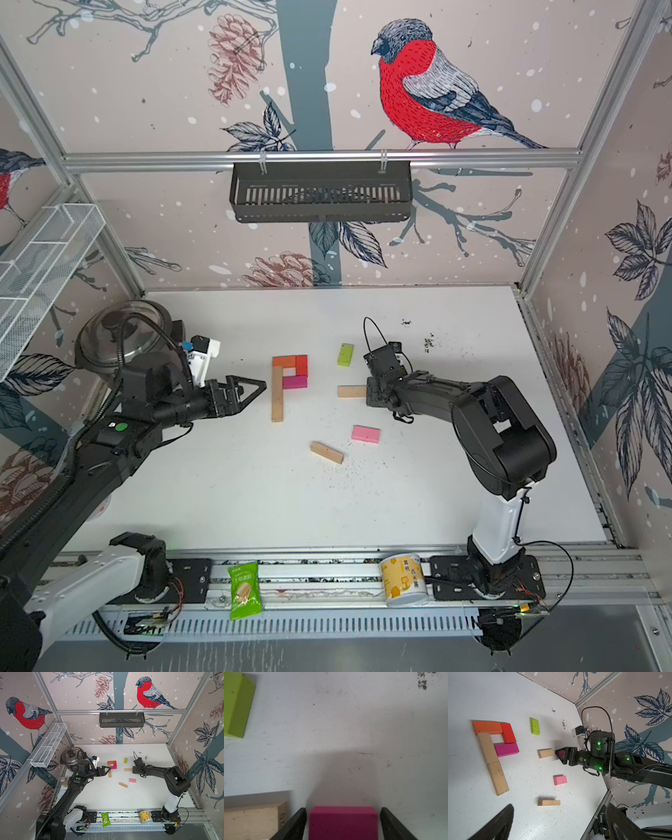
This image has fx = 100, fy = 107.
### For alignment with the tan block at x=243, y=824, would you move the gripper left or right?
left

